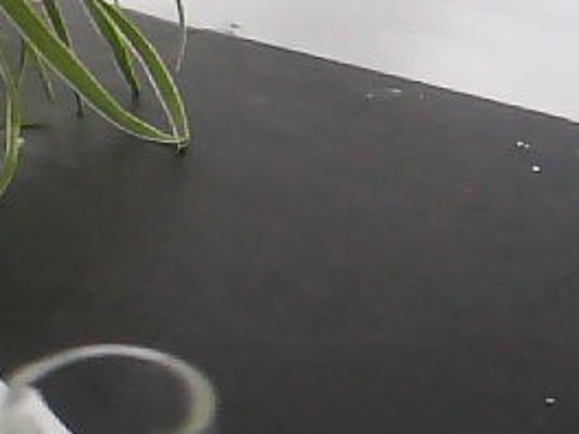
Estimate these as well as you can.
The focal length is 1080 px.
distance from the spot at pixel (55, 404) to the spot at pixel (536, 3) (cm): 65.9
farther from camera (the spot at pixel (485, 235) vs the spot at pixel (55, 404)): spot at pixel (485, 235)
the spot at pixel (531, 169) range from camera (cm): 64.4
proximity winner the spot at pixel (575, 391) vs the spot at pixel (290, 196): spot at pixel (575, 391)
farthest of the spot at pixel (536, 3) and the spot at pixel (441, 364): spot at pixel (536, 3)
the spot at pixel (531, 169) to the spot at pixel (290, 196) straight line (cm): 14.0
